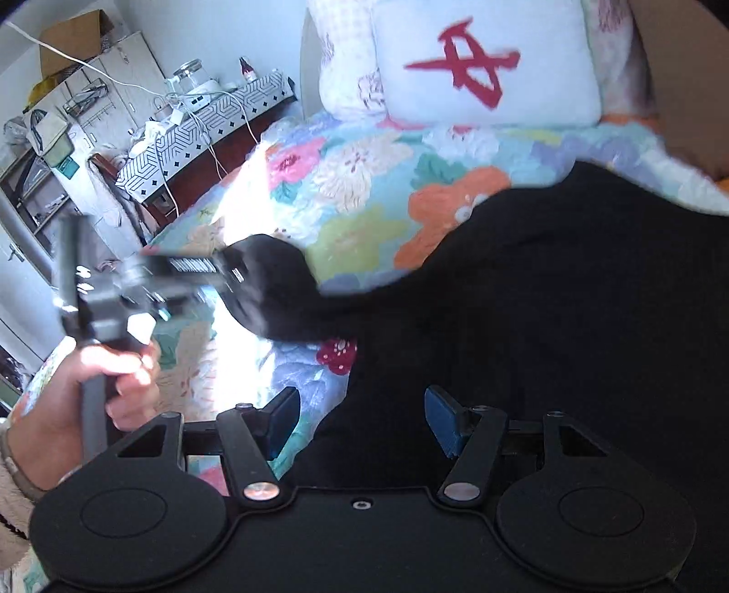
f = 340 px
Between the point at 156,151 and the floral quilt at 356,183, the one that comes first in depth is the floral quilt at 356,183.
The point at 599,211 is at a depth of 8.4 in.
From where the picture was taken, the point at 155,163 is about 35.0 in away.
